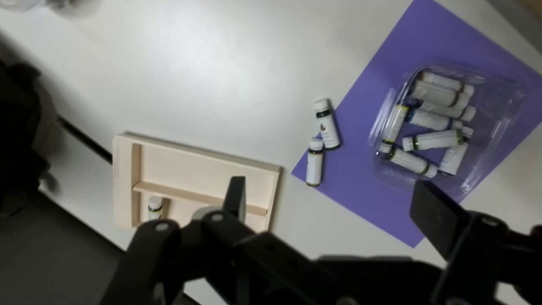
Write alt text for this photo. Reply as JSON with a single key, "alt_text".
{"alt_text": "Overhead view of a pale table with a wooden tray, a purple sheet and a clear plastic container of small white vials, with dark gripper parts at the bottom edge."}
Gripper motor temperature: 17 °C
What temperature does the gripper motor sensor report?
The gripper motor sensor reports 17 °C.
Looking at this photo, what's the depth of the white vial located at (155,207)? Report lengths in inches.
21.4 in
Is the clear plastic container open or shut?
Open
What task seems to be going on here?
Small vials seem to be getting moved between a clear container and a wooden tray.
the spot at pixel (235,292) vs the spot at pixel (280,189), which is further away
the spot at pixel (280,189)
